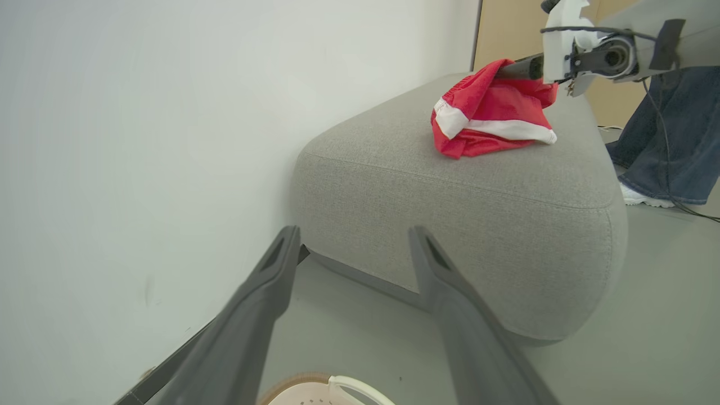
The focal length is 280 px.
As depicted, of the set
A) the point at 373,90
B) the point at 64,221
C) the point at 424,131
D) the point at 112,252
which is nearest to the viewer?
the point at 64,221

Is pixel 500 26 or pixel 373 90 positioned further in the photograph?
pixel 500 26

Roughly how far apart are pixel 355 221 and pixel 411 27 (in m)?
0.723

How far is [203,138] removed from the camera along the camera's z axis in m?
0.422

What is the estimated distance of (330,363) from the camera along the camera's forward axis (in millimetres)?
488

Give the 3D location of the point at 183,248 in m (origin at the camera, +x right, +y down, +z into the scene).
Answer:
(-0.284, 0.086, 0.441)

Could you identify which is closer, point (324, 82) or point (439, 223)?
point (439, 223)

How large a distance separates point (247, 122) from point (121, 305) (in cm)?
33.7

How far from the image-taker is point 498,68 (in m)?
0.374

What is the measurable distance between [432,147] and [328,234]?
0.831ft

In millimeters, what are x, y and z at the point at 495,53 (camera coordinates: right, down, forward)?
(680, -704, 1344)

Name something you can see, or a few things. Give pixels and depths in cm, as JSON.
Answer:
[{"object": "grey seat", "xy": [450, 214], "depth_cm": 38.7}]

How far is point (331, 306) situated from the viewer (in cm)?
59.5

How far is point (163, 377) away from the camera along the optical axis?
0.459 metres

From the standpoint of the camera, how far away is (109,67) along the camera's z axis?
0.305m

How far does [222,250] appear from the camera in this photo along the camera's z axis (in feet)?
1.663

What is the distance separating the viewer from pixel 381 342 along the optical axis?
51.8 cm

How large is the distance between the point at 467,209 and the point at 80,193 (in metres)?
0.484
